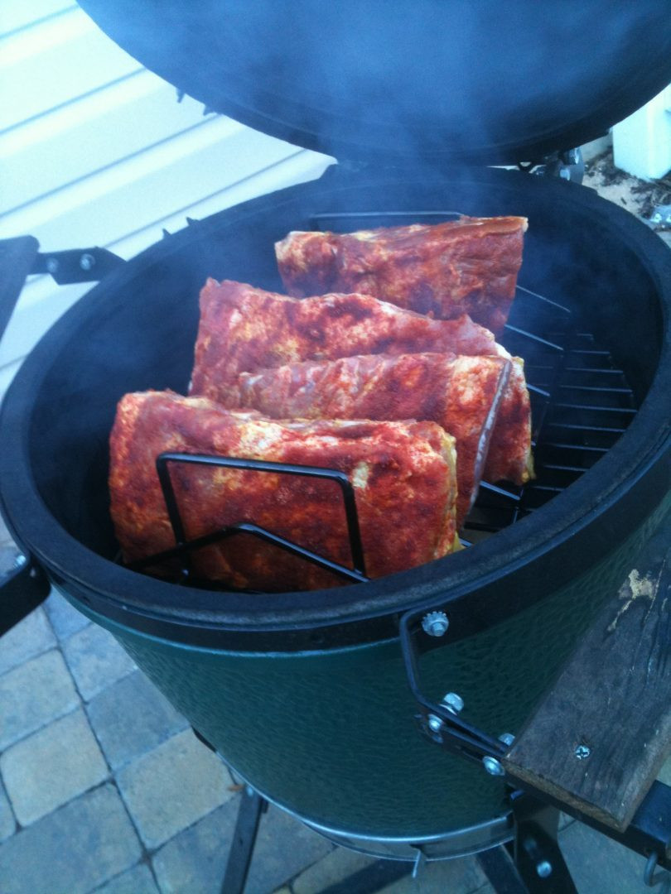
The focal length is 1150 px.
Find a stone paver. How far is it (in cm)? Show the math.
Position in the image: (172, 788)
Edge pixels: (132, 817), (214, 756)
Size in pixels = sqrt((214 - 132)^2 + (817 - 756)^2) = 102 px
Actual size: about 9.7 cm
Distance = focal length * actual size / size in pixels = 1150 * 9.7 / 102 = 109.4 cm
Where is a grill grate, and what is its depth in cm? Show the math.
Position in the image: (557, 433)
Edge pixels: (138, 569), (622, 376)
Size in pixels = sqrt((622 - 138)^2 + (569 - 376)^2) = 521 px
Actual size: about 38.5 cm
Distance = focal length * actual size / size in pixels = 1150 * 38.5 / 521 = 85.0 cm
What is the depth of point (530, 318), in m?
0.921
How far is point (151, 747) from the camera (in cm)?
112.3
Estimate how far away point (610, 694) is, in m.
0.622
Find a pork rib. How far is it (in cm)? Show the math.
Position in the image: (272, 499)
Edge pixels: (112, 475), (453, 507)
Size in pixels = sqrt((453 - 112)^2 + (507 - 475)^2) = 342 px
Actual size: about 21.8 cm
Distance = focal length * actual size / size in pixels = 1150 * 21.8 / 342 = 73.3 cm
